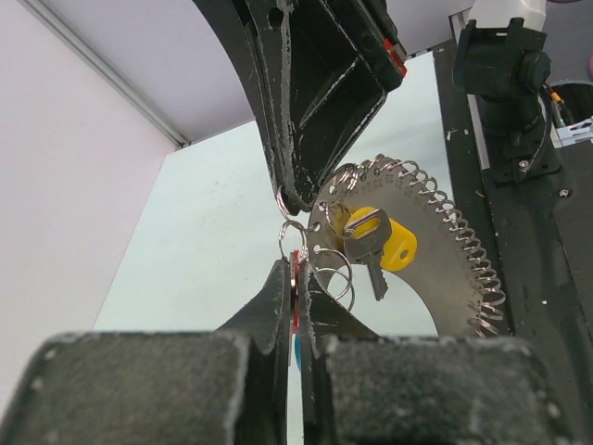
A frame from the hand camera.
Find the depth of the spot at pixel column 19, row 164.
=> Approx. 26.6 in.
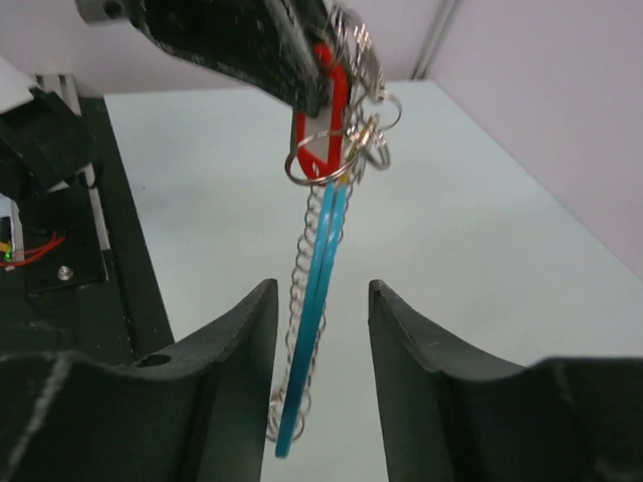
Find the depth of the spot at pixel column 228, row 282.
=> Approx. 17.8 in.
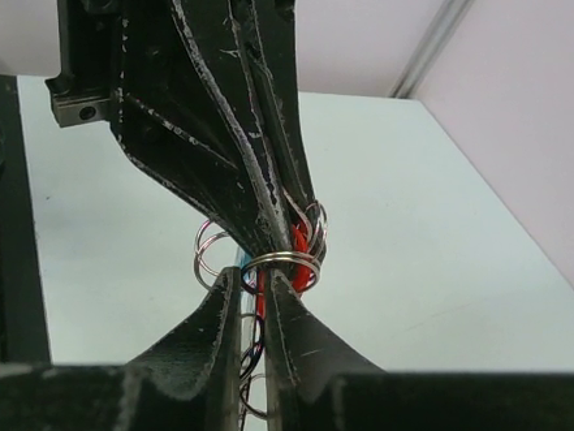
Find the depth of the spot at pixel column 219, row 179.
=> Approx. 6.5 in.
